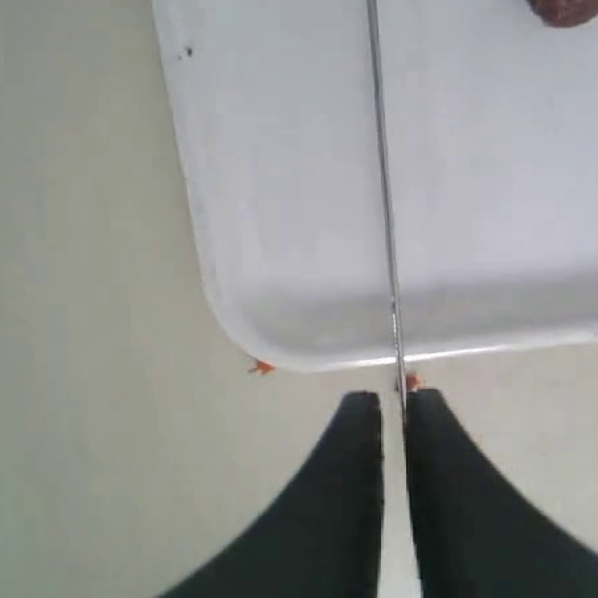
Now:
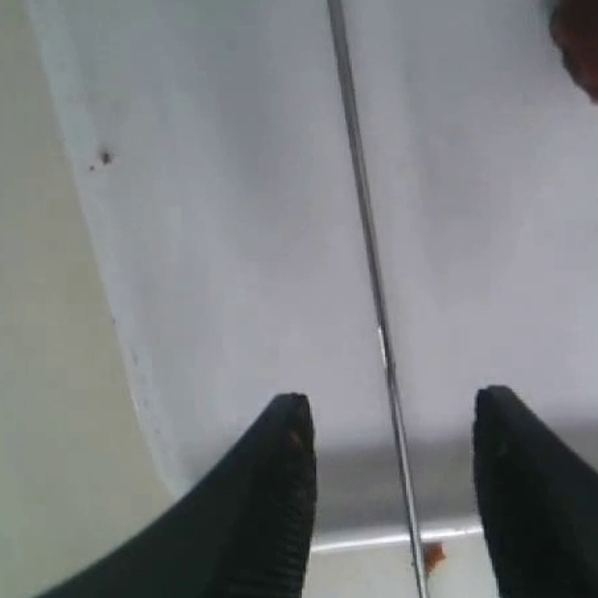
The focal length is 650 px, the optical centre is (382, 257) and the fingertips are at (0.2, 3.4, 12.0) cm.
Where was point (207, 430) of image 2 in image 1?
[252, 279]
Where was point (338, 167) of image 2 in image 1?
[360, 70]
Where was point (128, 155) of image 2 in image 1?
[207, 51]
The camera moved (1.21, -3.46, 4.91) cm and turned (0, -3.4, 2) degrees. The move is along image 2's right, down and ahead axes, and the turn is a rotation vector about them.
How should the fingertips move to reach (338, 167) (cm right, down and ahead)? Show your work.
In image 1: (360, 70)
Lens distortion: small
Without the rotation = (360, 70) rotated by (0, 3.4, -2) degrees = (392, 70)
Shift in y = 70 - 167 = -97 px
Pixels from centre = 70 - 257 = -187 px
Depth = (focal length * move down - pixels from centre * move ahead) / shift = (650 * (-3.46) - (-187) * 4.91) / (-97) = (-2249 - (-918.17)) / (-97) = -1330.83 / (-97) = 13.7 cm
Right of the camera = (x - centre x) * depth / focal length = (338 - 382) * 13.7 / 650 = -0.9 cm
Down from the camera = (y - centre y) * depth / focal length = (167 - 257) * 13.7 / 650 = -1.9 cm
From the fingertips = (right, down, depth) - fingertips = (-0.9, -1.9, 13.7) - (0.2, 3.4, 12.0) = (-1.1, -5.3, 1.7) cm
If I closed now, would that point be between the fingertips? no
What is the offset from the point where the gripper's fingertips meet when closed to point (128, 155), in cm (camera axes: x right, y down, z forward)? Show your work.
In image 1: (207, 51)
Lens distortion: small
Without the rotation = (207, 51) rotated by (0, 3.4, -2) degrees = (241, 59)
Shift in x = 241 - 128 = 113 px
Pixels from centre = 241 - 382 = -141 px
Depth = (focal length * move right - pixels from centre * move ahead) / shift = (650 * 1.21 - (-141) * 4.91) / 113 = (786.5 - (-692.31)) / 113 = 1478.81 / 113 = 13.1 cm
Right of the camera = (x - centre x) * depth / focal length = (128 - 382) * 13.1 / 650 = -5.1 cm
Down from the camera = (y - centre y) * depth / focal length = (155 - 257) * 13.1 / 650 = -2.1 cm
From the fingertips = (right, down, depth) - fingertips = (-5.1, -2.1, 13.1) - (0.2, 3.4, 12.0) = (-5.3, -5.5, 1.1) cm
If I closed now, would that point be between the fingertips? no
